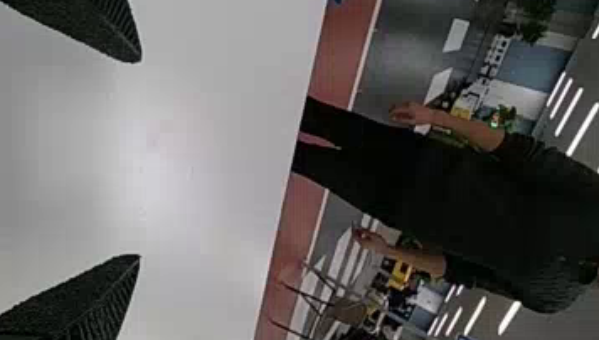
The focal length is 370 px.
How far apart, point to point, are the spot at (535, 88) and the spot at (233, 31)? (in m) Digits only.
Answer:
8.19
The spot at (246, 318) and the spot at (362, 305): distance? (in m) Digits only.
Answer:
3.31
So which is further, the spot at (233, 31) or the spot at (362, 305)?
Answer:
spot at (362, 305)
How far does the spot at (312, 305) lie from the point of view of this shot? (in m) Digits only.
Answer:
4.20
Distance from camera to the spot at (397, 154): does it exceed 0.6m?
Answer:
Yep
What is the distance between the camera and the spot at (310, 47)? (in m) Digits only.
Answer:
0.46
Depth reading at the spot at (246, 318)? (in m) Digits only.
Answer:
0.65
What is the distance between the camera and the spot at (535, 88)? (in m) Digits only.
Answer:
6.98
